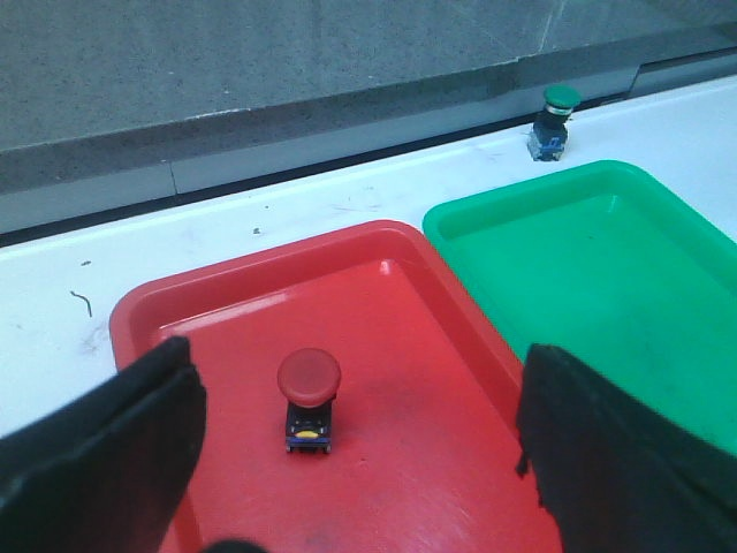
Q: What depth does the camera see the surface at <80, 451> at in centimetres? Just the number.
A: 7.0
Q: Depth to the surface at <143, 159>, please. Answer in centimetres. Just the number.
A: 49.7
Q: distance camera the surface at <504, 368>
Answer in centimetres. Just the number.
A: 40.5
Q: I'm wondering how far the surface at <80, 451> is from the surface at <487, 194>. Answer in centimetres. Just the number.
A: 50.8
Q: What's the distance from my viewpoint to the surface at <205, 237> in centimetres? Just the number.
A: 52.3
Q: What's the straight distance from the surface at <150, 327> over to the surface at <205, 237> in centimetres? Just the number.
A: 11.3
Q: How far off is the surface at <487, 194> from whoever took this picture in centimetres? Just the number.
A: 54.8
